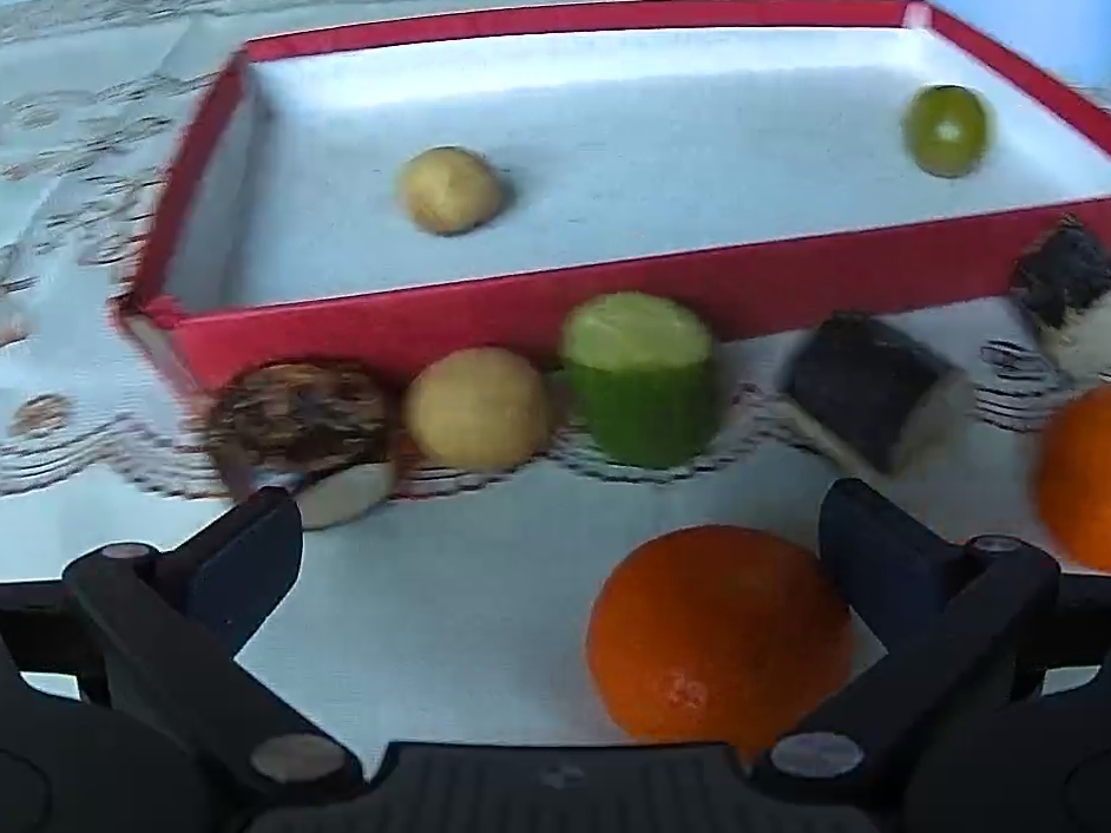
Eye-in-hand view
the on-screen vertical direction for getting the red-walled tray seen at (716, 158) to the small tan round fruit seen at (480, 404) is down
Measured against the red-walled tray seen at (716, 158), the small tan round fruit seen at (480, 404) falls to the left in the image.
Pushing the red-walled tray seen at (716, 158) to the small tan round fruit seen at (480, 404) moves it, in depth from the camera, closer
